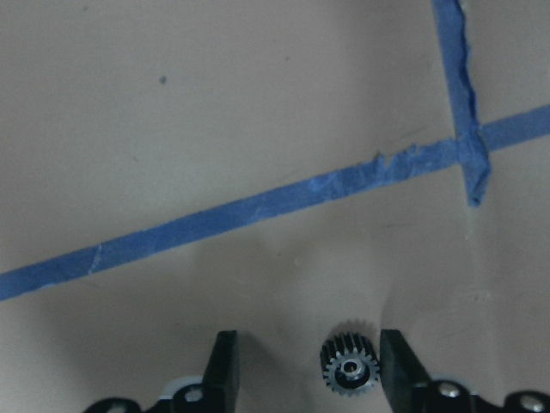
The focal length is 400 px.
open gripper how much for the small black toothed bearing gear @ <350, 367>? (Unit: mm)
approx. 21 mm
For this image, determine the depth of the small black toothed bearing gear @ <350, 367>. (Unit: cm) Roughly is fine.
approx. 15 cm
